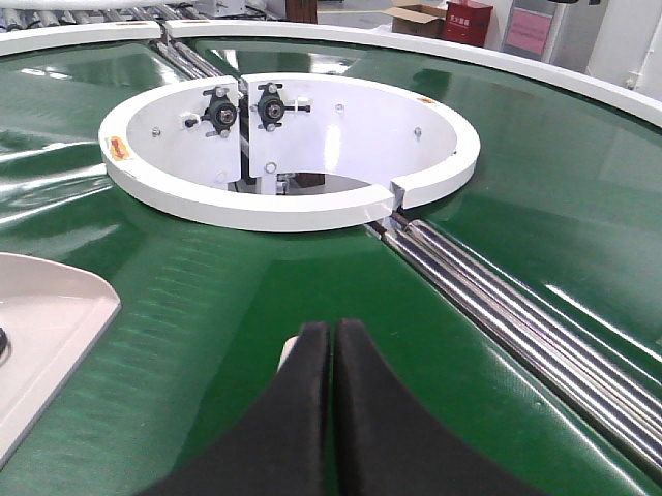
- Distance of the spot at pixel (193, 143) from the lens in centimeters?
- 104.4 centimeters
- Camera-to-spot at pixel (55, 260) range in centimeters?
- 58.7 centimeters
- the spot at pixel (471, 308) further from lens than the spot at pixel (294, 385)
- yes
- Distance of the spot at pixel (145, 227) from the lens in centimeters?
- 65.3 centimeters
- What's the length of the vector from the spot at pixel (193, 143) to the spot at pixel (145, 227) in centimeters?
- 43.0 centimeters
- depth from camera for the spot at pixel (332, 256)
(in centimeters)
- 63.2 centimeters
